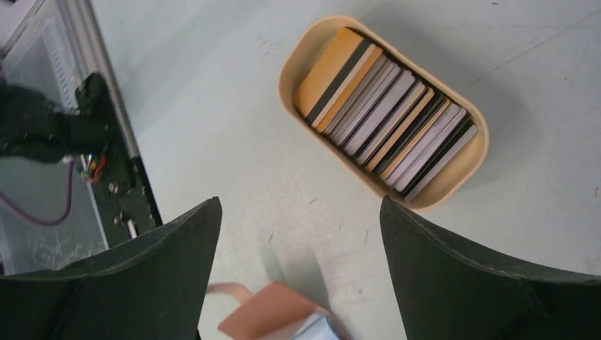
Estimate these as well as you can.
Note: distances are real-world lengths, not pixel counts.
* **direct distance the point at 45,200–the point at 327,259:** 57.3 cm.
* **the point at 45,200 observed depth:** 57.5 cm.
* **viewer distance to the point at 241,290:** 32.8 cm.
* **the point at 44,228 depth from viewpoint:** 58.0 cm.
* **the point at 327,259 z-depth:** 32.8 cm.
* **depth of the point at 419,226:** 10.4 cm.
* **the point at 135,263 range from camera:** 7.4 cm.
